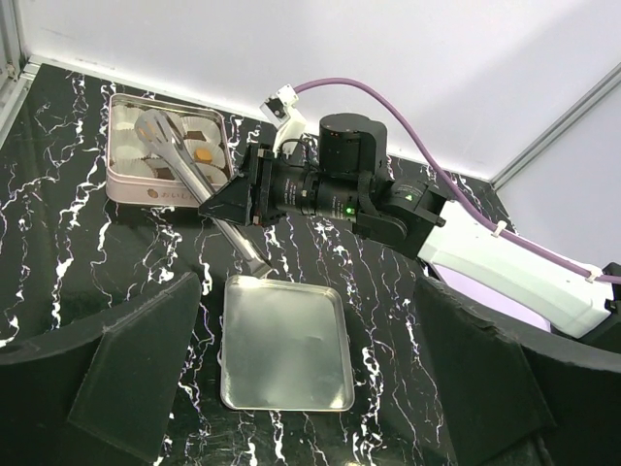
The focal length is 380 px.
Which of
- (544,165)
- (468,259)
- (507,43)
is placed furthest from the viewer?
(544,165)

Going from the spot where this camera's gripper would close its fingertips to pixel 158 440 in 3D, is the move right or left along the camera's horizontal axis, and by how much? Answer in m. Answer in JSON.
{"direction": "left", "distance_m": 0.044}

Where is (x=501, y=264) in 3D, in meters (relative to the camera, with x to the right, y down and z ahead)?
(0.191, 0.028, 0.380)

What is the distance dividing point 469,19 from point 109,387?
34.03 inches

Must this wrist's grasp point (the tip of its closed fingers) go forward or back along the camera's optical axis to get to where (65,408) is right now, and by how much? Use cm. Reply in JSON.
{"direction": "back", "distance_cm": 8.1}

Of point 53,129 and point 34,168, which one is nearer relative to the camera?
point 34,168

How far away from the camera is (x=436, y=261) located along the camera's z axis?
40.7cm

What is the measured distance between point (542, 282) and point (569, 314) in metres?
0.039

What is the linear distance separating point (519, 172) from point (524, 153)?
2.12 inches

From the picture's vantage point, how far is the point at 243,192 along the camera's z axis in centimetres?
45.6

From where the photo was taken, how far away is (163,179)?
0.581 m

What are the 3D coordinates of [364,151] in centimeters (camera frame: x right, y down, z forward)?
(5.4, -8.7, 38.9)

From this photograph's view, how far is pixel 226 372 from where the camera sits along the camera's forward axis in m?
0.474

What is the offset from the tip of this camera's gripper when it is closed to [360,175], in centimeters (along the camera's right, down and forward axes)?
(5.4, -8.4, 25.3)

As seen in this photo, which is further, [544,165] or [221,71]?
[544,165]

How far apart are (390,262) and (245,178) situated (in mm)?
372

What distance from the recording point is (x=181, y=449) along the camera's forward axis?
408 mm

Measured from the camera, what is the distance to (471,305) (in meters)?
0.108

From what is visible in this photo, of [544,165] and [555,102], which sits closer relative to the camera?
[555,102]

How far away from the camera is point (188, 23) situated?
66.4 centimetres

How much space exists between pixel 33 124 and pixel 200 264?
337 millimetres

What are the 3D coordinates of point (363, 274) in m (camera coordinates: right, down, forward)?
(0.091, 0.067, 0.673)

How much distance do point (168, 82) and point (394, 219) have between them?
58.5cm

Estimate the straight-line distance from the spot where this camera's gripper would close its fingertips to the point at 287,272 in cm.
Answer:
46.1

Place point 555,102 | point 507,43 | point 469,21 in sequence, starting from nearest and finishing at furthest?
point 469,21, point 507,43, point 555,102

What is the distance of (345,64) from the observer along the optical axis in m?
0.769

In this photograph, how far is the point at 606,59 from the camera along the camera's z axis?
847 millimetres
